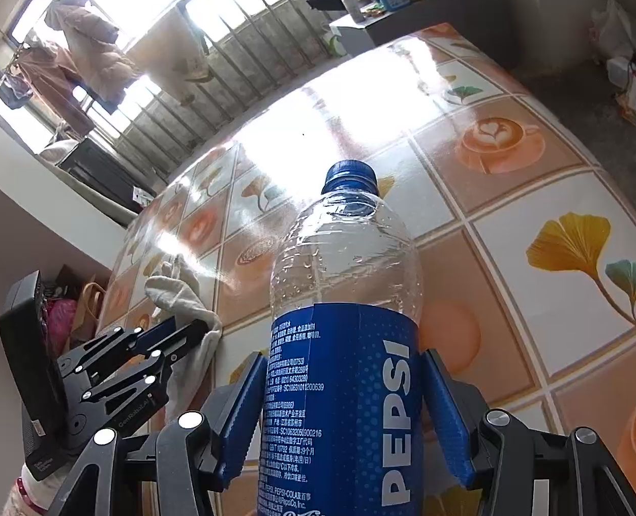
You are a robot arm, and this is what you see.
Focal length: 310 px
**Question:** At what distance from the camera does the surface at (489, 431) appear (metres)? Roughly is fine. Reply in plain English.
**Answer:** Along the camera's viewing axis, the surface at (489, 431) is 0.06 m out.

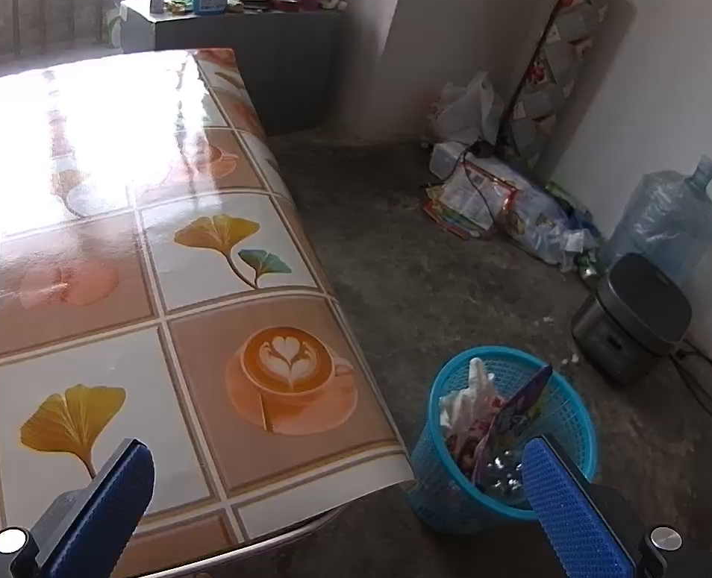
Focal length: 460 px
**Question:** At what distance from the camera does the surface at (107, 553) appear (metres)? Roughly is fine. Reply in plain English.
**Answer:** Along the camera's viewing axis, the surface at (107, 553) is 0.07 m out.

